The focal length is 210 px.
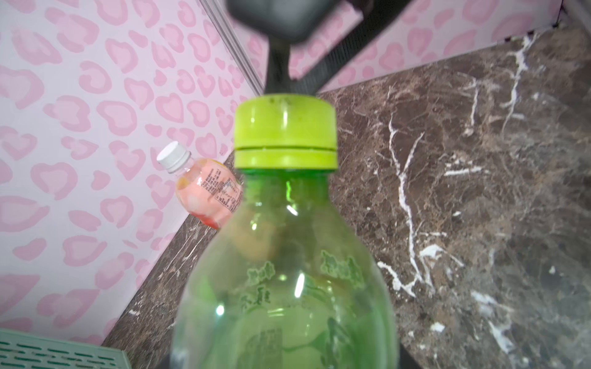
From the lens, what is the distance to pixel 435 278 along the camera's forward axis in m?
0.220

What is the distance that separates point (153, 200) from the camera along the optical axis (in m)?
0.512

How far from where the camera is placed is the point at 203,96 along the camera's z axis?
618mm

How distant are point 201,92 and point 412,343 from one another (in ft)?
2.251

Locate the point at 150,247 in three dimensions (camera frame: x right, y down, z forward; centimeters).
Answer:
(-33.8, 14.5, 50.5)

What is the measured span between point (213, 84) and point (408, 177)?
600 mm

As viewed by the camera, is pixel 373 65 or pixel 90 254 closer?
pixel 90 254

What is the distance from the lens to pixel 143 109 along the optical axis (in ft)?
1.629

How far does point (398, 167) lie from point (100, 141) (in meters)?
0.583

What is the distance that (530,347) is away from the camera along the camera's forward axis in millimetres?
166

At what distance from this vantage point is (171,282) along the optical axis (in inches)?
16.33

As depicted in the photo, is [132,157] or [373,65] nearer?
[132,157]

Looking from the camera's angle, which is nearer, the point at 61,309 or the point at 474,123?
the point at 474,123

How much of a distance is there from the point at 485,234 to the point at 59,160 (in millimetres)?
672

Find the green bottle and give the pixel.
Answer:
[285,271]

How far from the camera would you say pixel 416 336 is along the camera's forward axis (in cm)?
20.0

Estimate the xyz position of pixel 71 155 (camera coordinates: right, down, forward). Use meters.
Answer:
(-0.422, -0.051, 0.401)

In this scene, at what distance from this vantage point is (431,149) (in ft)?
1.041
